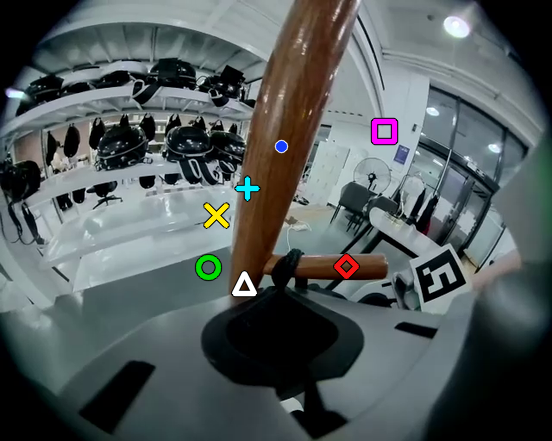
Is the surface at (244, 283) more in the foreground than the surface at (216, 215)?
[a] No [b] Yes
[b] Yes
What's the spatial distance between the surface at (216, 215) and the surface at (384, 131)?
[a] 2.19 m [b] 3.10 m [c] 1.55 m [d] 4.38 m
[d] 4.38 m
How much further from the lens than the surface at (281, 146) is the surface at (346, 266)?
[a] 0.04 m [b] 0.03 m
[a] 0.04 m
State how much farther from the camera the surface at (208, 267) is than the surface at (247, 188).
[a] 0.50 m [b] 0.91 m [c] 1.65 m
[b] 0.91 m
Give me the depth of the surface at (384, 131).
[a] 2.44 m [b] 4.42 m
[a] 2.44 m
